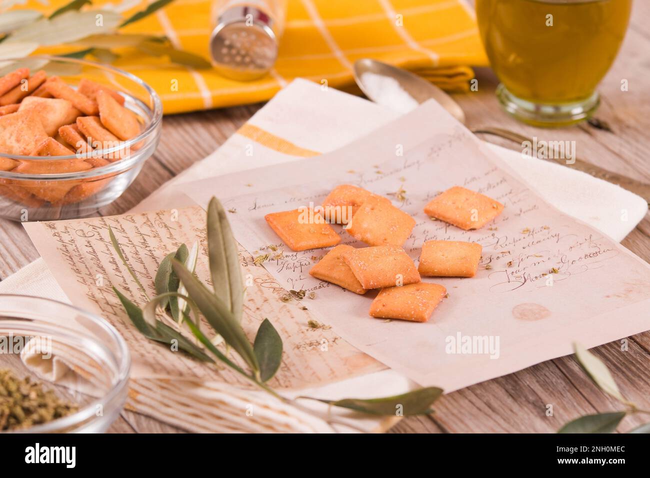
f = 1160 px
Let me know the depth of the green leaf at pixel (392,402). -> 15.7 in
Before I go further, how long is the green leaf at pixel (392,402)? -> 1.9 in
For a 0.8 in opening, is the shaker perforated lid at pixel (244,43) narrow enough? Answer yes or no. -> no
